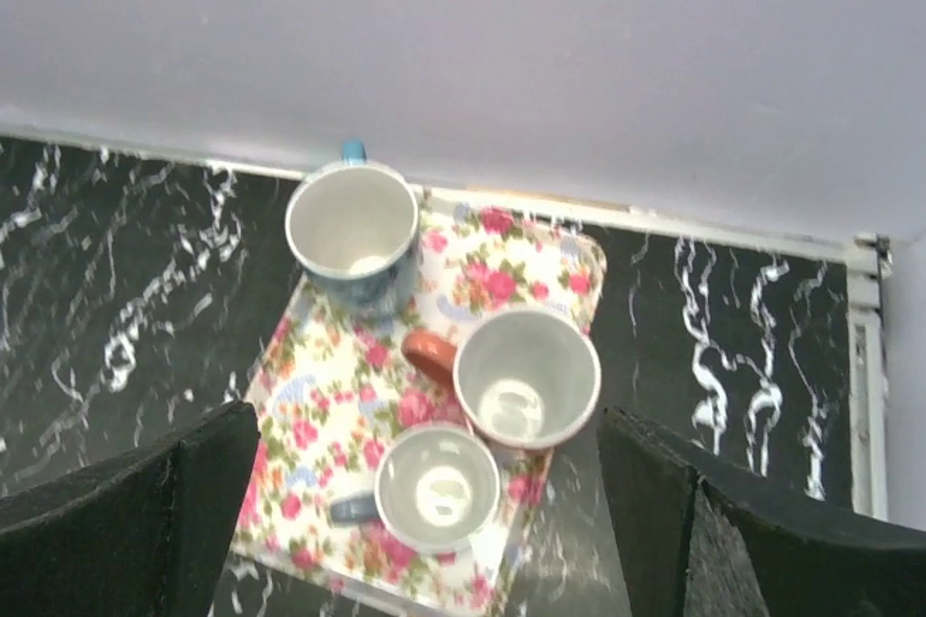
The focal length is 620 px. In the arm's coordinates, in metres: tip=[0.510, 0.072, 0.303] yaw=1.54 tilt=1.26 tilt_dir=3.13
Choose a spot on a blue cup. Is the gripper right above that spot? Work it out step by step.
Blue cup: pixel (351, 222)
Going straight down, the gripper lands at: (451, 520)
Offset right in the image ≈ -0.069 m
Offset up in the image ≈ 0.200 m
Image right, in the arm's axes = (cos(yaw), sin(yaw)) = (cos(1.54), sin(1.54)) = (0.031, 1.000)
Image up, in the arm's axes = (-sin(yaw), cos(yaw)) = (-1.000, 0.031)
Move = offset right × image right + offset up × image up = -0.069 × (0.031, 1.000) + 0.200 × (-1.000, 0.031) = (-0.202, -0.063) m
New position = tip + move = (0.510, 0.072) + (-0.202, -0.063) = (0.308, 0.009) m
Length of the move = √((-0.202)² + (-0.063)²) = 0.212 m
Lined up (within 0.02 m)? 0.212 ≥ 0.02, so no
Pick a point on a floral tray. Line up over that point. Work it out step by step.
Floral tray: pixel (340, 394)
Going straight down, the gripper lands at: (451, 520)
Offset right in the image ≈ -0.082 m
Offset up in the image ≈ 0.095 m
Image right, in the arm's axes = (cos(yaw), sin(yaw)) = (cos(1.54), sin(1.54)) = (0.031, 1.000)
Image up, in the arm's axes = (-sin(yaw), cos(yaw)) = (-1.000, 0.031)
Move = offset right × image right + offset up × image up = -0.082 × (0.031, 1.000) + 0.095 × (-1.000, 0.031) = (-0.098, -0.079) m
New position = tip + move = (0.510, 0.072) + (-0.098, -0.079) = (0.412, -0.007) m
Length of the move = √((-0.098)² + (-0.079)²) = 0.126 m
Lined up before moving (within 0.02 m)? 0.126 ≥ 0.02, so no
